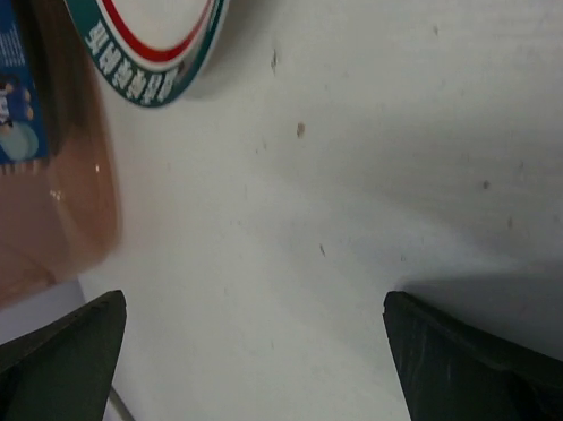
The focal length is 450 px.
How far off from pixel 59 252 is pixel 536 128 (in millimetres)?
366

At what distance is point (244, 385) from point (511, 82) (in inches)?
9.02

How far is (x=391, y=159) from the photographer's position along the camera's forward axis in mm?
128

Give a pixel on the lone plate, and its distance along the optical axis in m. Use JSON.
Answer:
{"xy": [155, 26], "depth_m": 0.203}

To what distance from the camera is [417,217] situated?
12.7 centimetres

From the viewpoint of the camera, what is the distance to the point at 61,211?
341mm

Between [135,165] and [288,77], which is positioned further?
[135,165]

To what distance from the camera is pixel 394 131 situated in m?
0.125

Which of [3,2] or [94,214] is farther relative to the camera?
[94,214]

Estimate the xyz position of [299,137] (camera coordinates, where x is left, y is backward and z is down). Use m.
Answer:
(-0.006, -0.156, -0.025)

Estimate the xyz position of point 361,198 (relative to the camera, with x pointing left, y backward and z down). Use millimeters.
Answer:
(-25, -141, -4)

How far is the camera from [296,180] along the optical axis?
0.539ft

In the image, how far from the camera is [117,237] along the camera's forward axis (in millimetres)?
391

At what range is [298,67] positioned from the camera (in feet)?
0.483

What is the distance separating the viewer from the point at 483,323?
121 mm

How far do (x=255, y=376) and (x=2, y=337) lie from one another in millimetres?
603

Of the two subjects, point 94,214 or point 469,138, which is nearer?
point 469,138

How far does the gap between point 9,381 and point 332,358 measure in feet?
0.427
